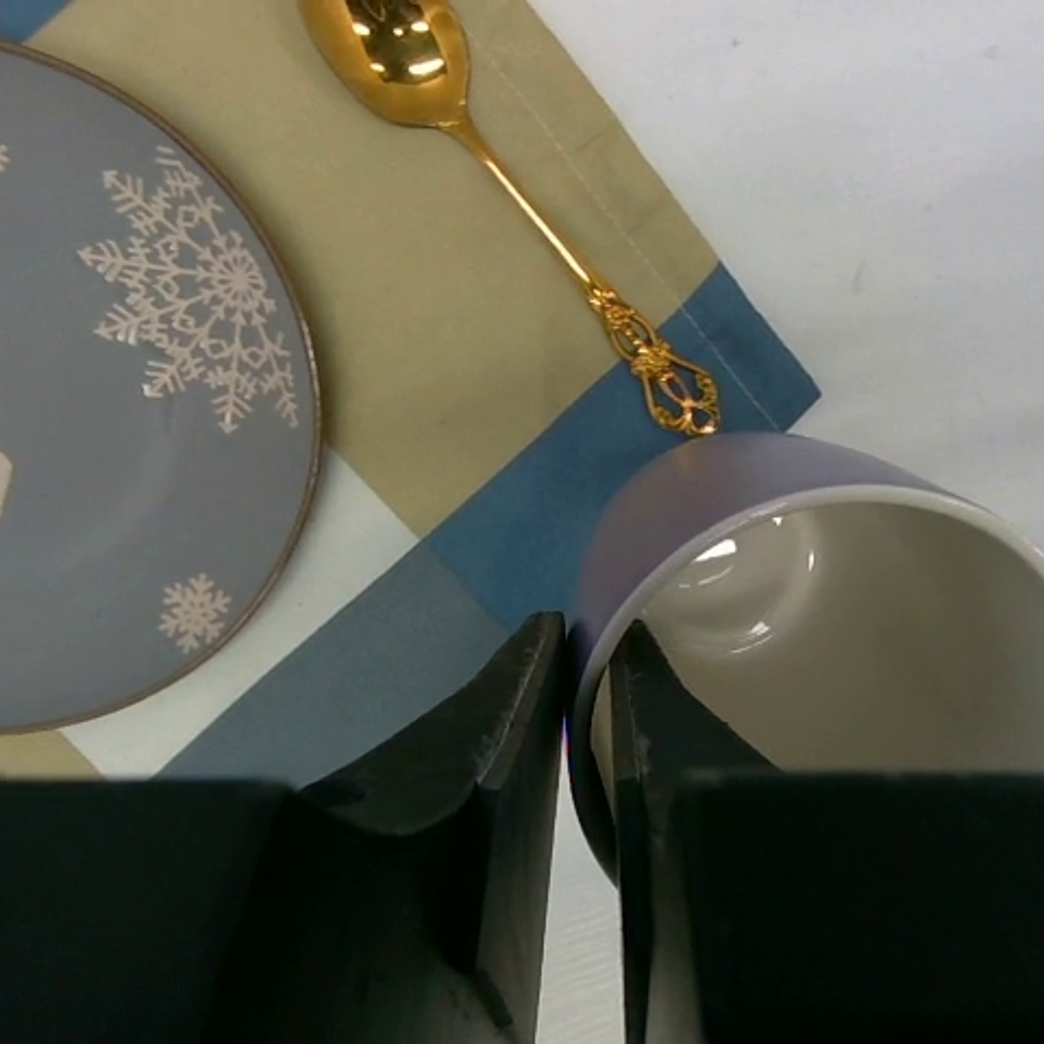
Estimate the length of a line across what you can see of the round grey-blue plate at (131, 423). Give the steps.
True size ≈ 19.0 cm
Edges: (127, 98), (127, 701)
Size in the image = 701 - 98 = 603 px
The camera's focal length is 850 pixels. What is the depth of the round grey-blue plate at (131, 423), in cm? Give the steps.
Distance from the camera = focal length * true size / size in the image = 850 * 19.0 / 603 = 26.8 cm
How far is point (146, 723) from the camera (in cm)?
29.5
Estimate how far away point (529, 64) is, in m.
0.283
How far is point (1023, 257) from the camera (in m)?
0.326
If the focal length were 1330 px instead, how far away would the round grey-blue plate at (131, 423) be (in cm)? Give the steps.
Distance from the camera = focal length * true size / size in the image = 1330 * 19.0 / 603 = 41.9 cm
